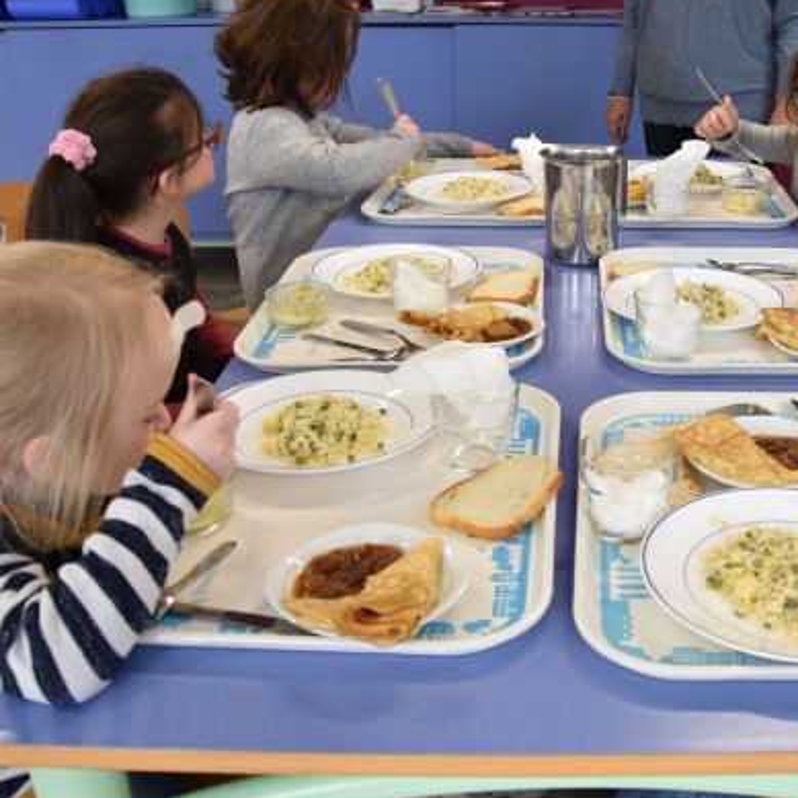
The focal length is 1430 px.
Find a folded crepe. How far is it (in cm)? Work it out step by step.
Location: (380, 600)
Edge pixels: (306, 626), (437, 577)
Apparent size = √((437 − 306)² + (626 − 577)²) = 140 px
True size ≈ 10.1 cm
Distance = focal length × true size ÷ apparent size = 1430 × 10.1 ÷ 140 = 103.2 cm
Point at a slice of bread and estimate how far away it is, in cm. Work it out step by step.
Location: (497, 497)
Edge pixels: (431, 522), (561, 474)
Apparent size = √((561 − 431)² + (522 − 474)²) = 139 px
True size ≈ 11.4 cm
Distance = focal length × true size ÷ apparent size = 1430 × 11.4 ÷ 139 = 117.3 cm
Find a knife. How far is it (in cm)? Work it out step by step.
Location: (236, 618)
Edge pixels: (171, 606), (304, 632)
Apparent size = √((304 − 171)² + (632 − 606)²) = 136 px
True size ≈ 9.9 cm
Distance = focal length × true size ÷ apparent size = 1430 × 9.9 ÷ 136 = 104.1 cm
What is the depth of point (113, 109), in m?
1.694
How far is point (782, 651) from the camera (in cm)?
101.9
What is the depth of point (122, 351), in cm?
110.8
